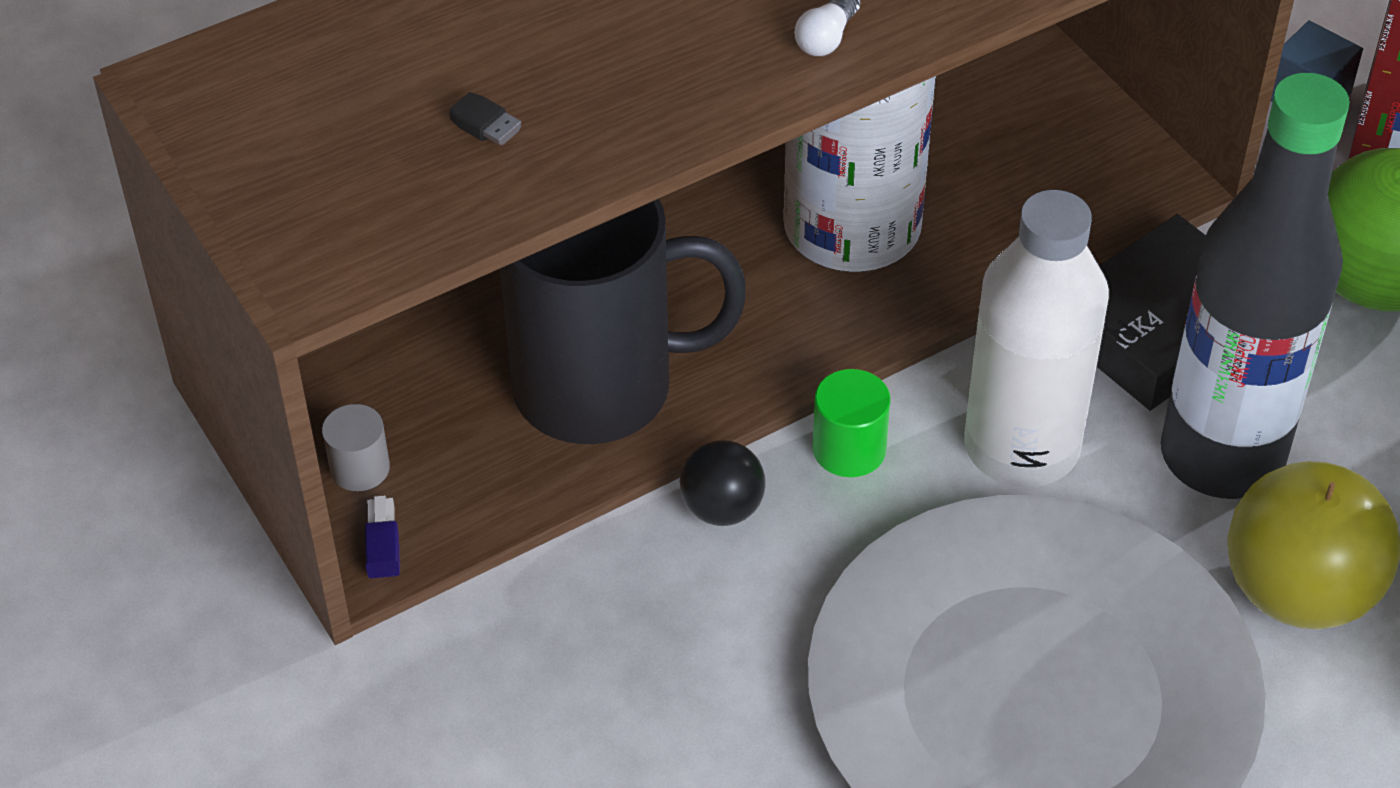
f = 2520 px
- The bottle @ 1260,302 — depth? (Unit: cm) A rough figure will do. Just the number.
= 108
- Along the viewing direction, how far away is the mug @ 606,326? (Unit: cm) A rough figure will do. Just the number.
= 113
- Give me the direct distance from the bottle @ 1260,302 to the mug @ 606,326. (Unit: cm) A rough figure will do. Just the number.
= 29
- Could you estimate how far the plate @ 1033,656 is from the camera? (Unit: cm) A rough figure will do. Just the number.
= 112
